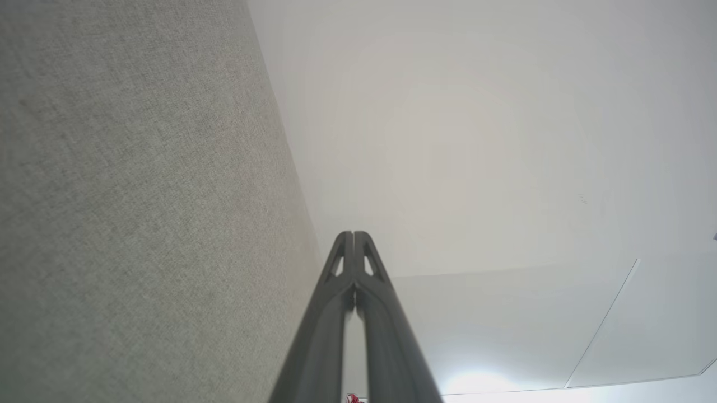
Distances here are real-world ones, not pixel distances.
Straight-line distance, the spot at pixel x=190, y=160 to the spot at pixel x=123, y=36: 80 mm.
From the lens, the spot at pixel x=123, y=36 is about 150 mm away.
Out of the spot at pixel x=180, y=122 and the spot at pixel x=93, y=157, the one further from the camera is the spot at pixel x=180, y=122.
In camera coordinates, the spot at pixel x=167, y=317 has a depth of 165 mm.
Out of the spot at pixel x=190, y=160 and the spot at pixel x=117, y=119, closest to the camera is the spot at pixel x=117, y=119.
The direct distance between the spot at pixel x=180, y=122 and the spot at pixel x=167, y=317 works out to 126 mm.
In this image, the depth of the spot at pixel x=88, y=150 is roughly 129 mm.
